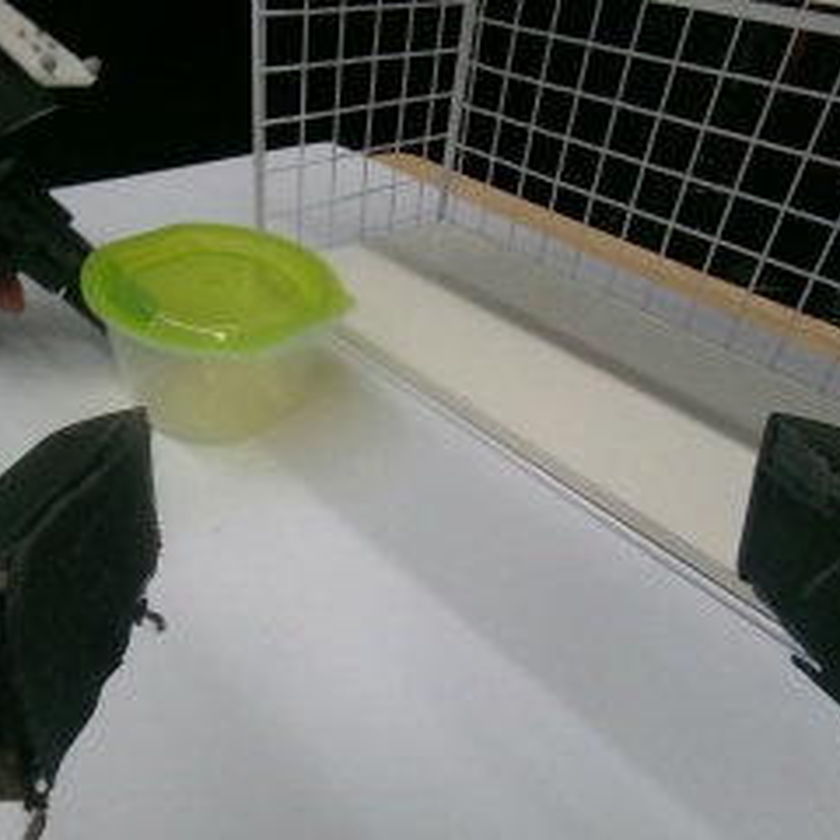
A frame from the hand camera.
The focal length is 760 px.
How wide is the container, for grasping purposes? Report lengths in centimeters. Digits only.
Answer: 10.2
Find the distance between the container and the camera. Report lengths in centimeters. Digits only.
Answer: 36.5
